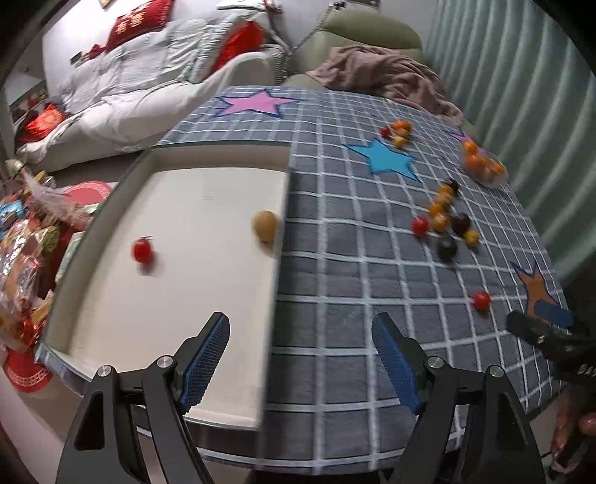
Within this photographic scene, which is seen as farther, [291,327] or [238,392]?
[291,327]

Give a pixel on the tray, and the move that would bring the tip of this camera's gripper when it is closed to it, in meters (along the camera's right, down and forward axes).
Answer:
(209, 298), offset (-0.072, 0.000, 0.039)

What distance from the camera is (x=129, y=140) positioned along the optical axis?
921mm

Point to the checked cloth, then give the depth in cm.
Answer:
(335,268), 19.9 cm

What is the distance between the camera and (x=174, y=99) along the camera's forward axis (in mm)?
795

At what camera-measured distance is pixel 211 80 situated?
2.436 feet

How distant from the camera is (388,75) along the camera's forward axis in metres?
0.722

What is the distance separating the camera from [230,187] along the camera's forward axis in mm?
246

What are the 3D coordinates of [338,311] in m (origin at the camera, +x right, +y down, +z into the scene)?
(0.030, 0.045, 0.176)

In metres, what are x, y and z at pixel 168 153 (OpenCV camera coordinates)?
(-0.185, -0.141, 0.261)

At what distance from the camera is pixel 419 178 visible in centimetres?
30.2

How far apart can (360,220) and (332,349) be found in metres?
0.136

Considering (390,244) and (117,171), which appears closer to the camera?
(390,244)

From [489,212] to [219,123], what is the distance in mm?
507

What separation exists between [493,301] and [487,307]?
3.0 centimetres

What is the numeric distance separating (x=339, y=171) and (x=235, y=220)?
6.09 inches

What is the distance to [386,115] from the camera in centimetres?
46.3

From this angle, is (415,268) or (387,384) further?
(415,268)

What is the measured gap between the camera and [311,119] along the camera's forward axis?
386 millimetres

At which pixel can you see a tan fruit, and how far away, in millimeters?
(264, 225), 194 millimeters

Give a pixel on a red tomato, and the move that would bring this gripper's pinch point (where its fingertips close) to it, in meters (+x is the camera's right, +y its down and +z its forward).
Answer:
[142, 250], offset (-0.139, -0.038, 0.038)
